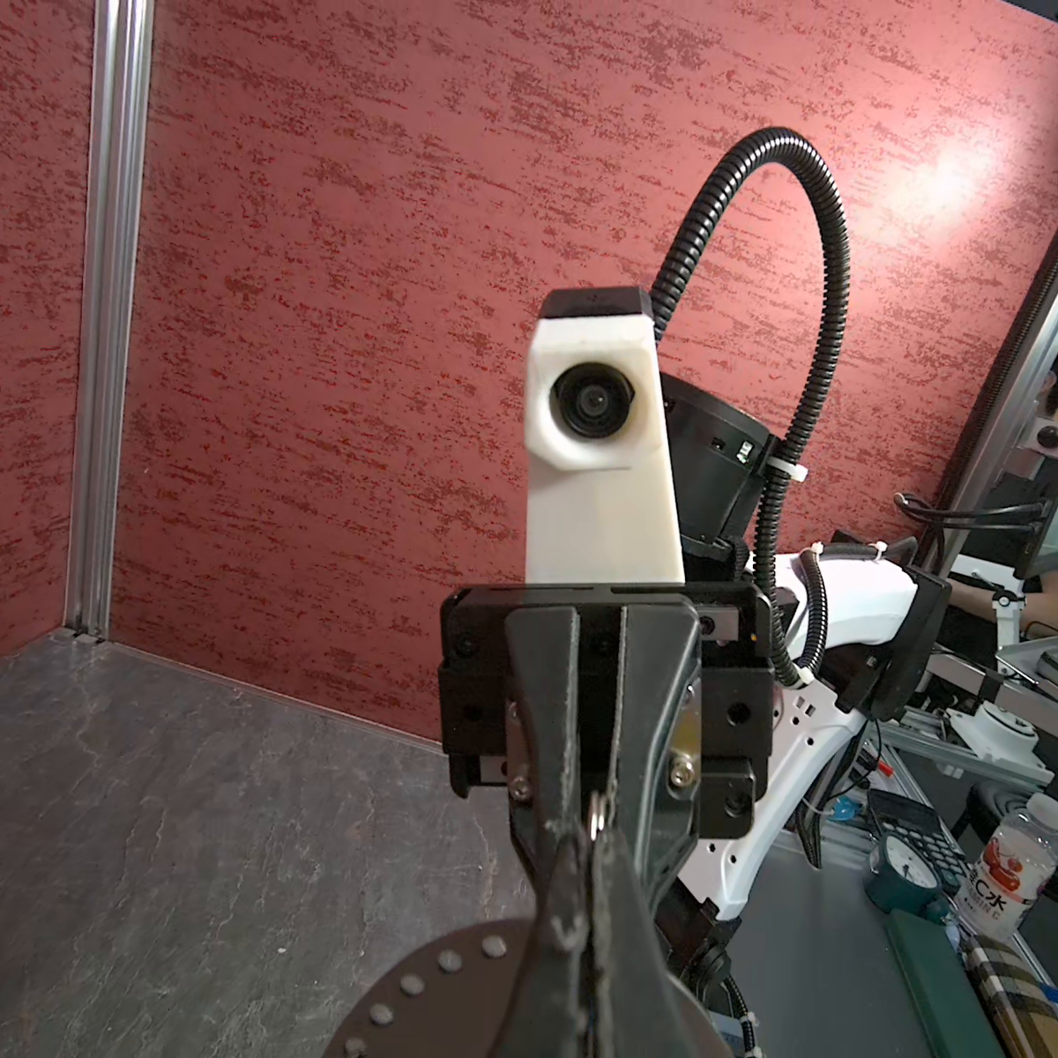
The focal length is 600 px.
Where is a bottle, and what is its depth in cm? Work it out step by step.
Position in the image: (1023, 850)
Edges: (974, 930), (1055, 801)
Size in the image = sqrt((1055 - 974)^2 + (930 - 801)^2) = 152 px
Physical size: about 17.8 cm
Depth = focal length * physical size / size in the image = 600 * 17.8 / 152 = 70.3 cm
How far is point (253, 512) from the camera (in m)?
0.77
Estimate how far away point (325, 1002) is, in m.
0.48
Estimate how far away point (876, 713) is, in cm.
46.5
